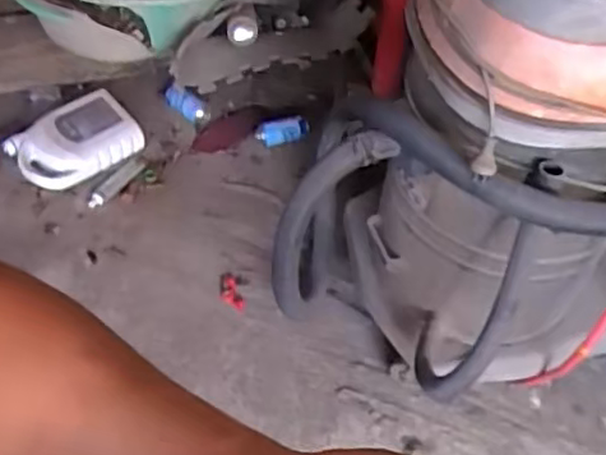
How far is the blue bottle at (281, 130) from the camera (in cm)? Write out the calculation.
Endpoints: (255, 137), (309, 126)
Physical size ~ 14.5 cm
Apparent size = sqrt((309 - 255)**2 + (137 - 126)**2) = 55 px
Focal length ~ 720 px
Depth = focal length * physical size / apparent size = 720 * 14.5 / 55 = 189.8 cm
